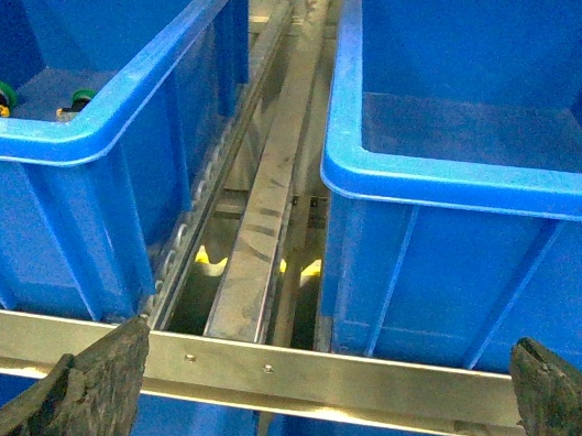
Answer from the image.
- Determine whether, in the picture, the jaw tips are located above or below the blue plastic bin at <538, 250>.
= below
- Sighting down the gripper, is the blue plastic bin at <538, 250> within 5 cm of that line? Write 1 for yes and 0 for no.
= 0
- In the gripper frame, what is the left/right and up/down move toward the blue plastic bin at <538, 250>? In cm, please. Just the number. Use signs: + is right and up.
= (10.8, -3.5)
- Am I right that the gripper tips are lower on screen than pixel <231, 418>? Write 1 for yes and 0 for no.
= 0
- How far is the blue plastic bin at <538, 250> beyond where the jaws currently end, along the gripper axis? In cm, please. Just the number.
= 9.7
